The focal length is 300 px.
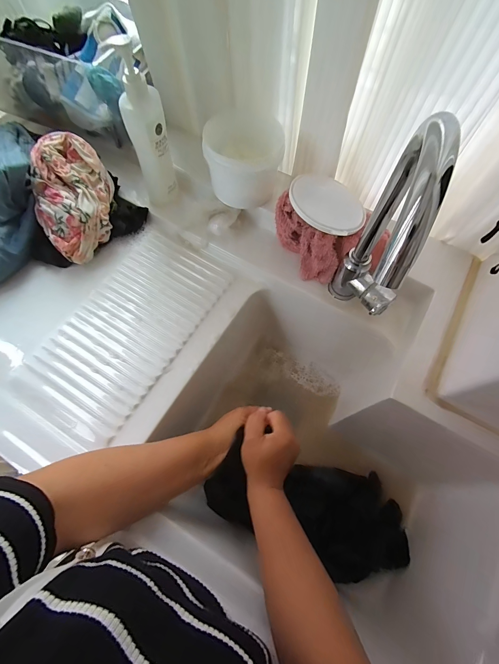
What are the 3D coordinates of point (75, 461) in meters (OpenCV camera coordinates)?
(-0.184, 0.137, 0.323)

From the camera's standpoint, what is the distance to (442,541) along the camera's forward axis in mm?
452

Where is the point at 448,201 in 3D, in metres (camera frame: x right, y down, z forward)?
(0.318, -0.208, 0.486)

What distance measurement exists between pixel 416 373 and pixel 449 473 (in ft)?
0.704

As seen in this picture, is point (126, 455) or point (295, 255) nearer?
point (126, 455)

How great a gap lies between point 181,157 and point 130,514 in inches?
25.50

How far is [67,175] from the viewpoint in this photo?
1.578ft

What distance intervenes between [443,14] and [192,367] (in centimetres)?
54.4

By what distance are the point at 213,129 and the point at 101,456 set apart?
1.623ft

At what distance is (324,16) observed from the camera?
346 mm

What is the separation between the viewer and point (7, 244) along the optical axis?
46.3 centimetres

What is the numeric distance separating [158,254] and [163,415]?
0.937 feet

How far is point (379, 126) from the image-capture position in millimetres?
455

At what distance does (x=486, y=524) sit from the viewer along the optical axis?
406 mm

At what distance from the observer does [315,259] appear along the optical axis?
488 millimetres

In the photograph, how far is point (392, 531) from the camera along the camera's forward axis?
0.510m

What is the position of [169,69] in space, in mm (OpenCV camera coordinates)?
(-134, -441, 511)

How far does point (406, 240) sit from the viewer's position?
211 mm

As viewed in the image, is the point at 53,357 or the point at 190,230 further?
the point at 190,230

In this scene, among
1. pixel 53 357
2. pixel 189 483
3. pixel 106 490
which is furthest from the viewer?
pixel 53 357

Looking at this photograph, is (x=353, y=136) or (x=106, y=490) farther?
(x=353, y=136)

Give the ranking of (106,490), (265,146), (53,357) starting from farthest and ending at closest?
(265,146), (53,357), (106,490)

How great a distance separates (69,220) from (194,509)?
492 millimetres
